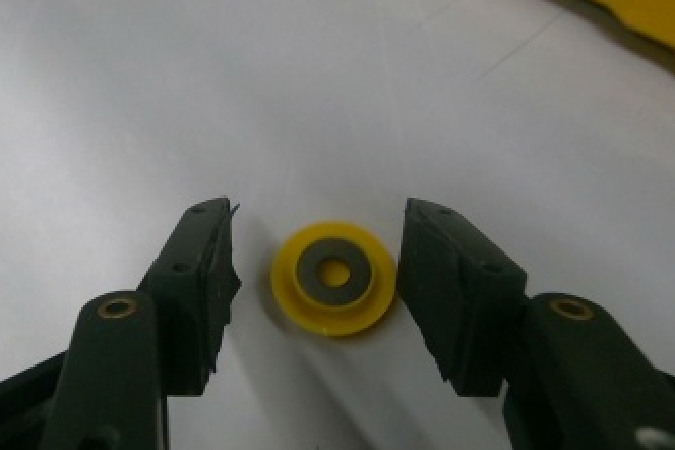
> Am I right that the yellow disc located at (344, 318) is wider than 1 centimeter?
Yes
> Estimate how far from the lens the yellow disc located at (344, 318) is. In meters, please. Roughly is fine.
0.10
